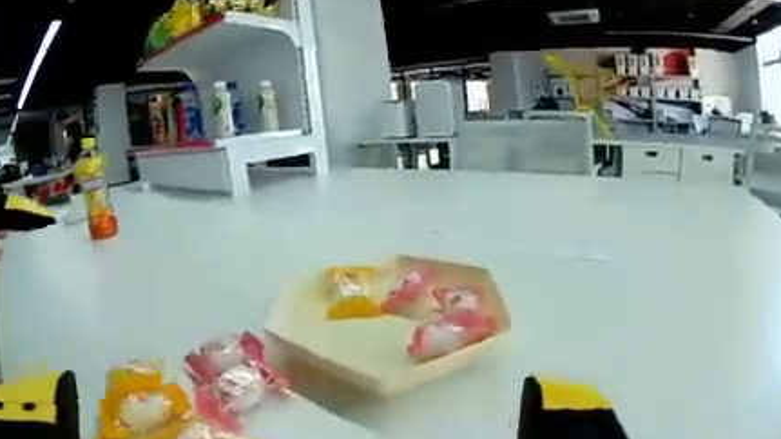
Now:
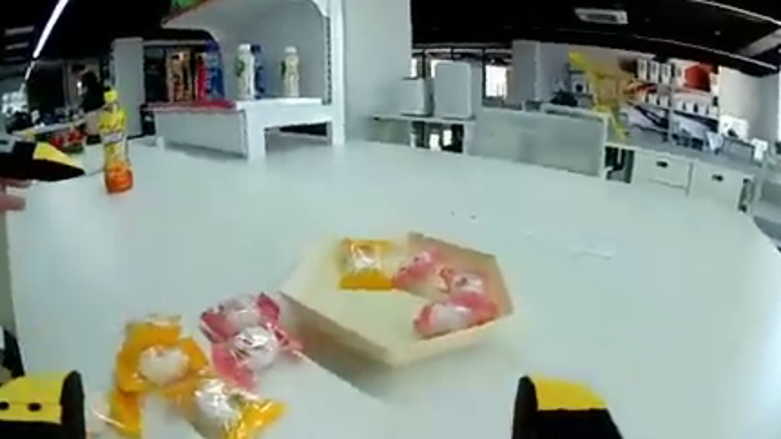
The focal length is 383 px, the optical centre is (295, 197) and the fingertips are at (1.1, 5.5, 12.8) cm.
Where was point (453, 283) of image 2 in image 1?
[447, 302]
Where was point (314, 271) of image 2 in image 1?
[299, 304]
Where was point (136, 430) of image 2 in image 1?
out of view
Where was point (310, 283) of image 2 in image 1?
[295, 318]
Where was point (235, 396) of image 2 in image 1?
out of view
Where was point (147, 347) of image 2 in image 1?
[129, 394]
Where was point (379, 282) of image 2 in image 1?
[368, 309]
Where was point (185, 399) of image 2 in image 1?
out of view
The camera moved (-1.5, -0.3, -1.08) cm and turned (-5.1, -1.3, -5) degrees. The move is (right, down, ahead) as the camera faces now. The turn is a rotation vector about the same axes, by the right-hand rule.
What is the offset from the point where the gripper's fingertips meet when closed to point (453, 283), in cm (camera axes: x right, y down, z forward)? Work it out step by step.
Match in image 1: (447, 302)
Lens distortion: too large to triangulate
Depth by eye ≈ 32.9 cm
Right of the camera ≈ 14.7 cm
Down from the camera ≈ 8.1 cm
Offset = (right, down, depth) − fingertips = (14.7, 8.1, 32.9) − (1.1, 5.5, 12.8) = (13.6, 2.6, 20.1) cm
Between the fingers? no
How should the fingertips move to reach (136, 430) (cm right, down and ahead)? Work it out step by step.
Match in image 1: out of view, so can't triangulate
Depth by eye ≈ 19.1 cm
Right of the camera ≈ -9.9 cm
Down from the camera ≈ 14.6 cm
Offset = (right, down, depth) − fingertips = (-9.9, 14.6, 19.1) − (1.1, 5.5, 12.8) = (-11.0, 9.1, 6.3) cm
Between the fingers? no
